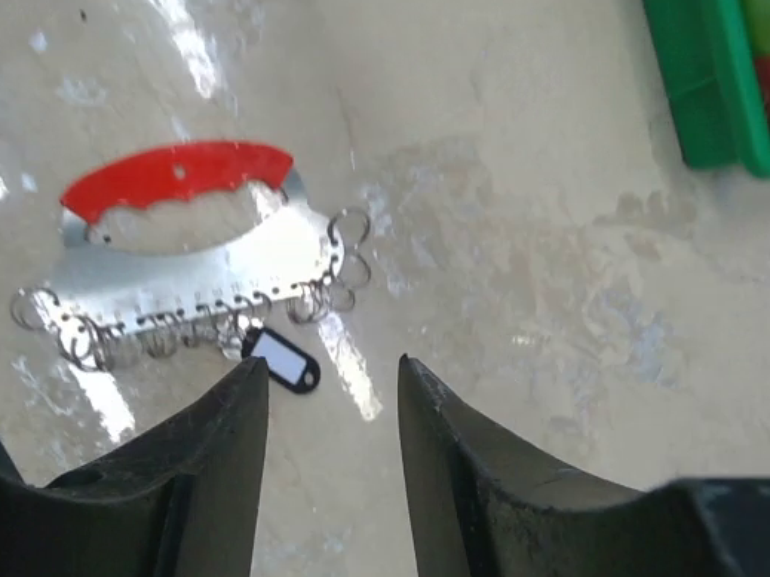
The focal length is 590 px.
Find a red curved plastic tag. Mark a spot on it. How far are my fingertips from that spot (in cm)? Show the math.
Where the fingertips would meet: at (331, 367), depth ≈ 14.9 cm
Red curved plastic tag: at (178, 172), depth ≈ 30.3 cm
Ahead = object depth - fingertip depth = 30.3 - 14.9 = 15.4 cm
Right of the fingertips ≈ -8.1 cm
Down from the fingertips ≈ -8.2 cm
Total distance = √(ahead² + right² + down²) = √(15.4² + (-8.1)² + (-8.2)²) = 19.2 cm
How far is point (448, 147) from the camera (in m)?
0.332
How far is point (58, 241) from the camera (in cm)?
29.1
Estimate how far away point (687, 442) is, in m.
0.368
